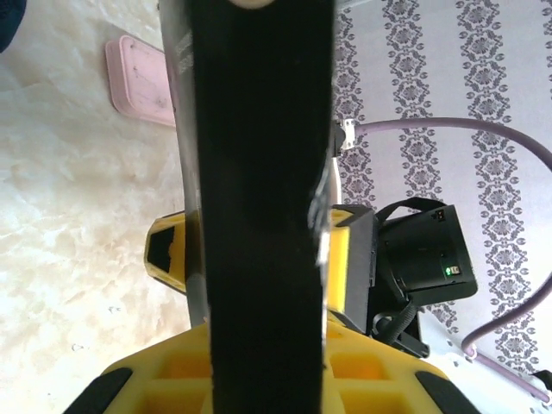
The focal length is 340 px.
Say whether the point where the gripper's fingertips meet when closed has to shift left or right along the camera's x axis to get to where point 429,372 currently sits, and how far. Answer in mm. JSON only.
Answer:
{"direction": "right", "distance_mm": 29}

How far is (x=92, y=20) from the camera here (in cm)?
38.1

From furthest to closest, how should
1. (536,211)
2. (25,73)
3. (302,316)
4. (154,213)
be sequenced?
(536,211) → (154,213) → (25,73) → (302,316)

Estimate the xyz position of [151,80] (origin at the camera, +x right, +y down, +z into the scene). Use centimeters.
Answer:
(-14.7, -16.0, 41.7)

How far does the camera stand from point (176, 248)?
0.177m

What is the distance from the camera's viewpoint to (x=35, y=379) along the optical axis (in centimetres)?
28.3

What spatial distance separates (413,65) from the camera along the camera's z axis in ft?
2.306

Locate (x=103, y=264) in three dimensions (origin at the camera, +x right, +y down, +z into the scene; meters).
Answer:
(-0.178, 0.058, 0.359)

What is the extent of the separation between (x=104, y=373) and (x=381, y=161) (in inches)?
29.37

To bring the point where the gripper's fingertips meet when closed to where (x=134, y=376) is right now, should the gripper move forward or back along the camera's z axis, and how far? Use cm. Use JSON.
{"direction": "back", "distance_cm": 3.2}

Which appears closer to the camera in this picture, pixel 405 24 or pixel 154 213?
pixel 154 213

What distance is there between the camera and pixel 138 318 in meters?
0.395

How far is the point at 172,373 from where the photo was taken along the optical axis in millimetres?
71

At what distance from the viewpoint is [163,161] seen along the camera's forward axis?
0.468m

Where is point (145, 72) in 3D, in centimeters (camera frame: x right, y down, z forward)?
(-15.1, -16.7, 40.8)

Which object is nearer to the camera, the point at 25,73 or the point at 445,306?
the point at 25,73

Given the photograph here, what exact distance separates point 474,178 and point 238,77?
761 mm

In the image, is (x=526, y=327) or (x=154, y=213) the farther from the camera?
(x=526, y=327)

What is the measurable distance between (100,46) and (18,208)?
0.214 meters

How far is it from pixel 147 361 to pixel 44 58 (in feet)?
1.200

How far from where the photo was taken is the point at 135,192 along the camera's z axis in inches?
16.32

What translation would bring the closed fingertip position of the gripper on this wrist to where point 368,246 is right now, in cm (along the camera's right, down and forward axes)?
(4.5, -1.7, 6.5)

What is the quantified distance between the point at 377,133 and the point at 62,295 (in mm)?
653

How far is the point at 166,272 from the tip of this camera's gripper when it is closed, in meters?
0.097

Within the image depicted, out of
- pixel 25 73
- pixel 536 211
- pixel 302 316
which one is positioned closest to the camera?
pixel 302 316

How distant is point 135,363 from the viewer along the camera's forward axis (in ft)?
0.216

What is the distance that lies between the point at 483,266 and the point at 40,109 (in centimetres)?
77.6
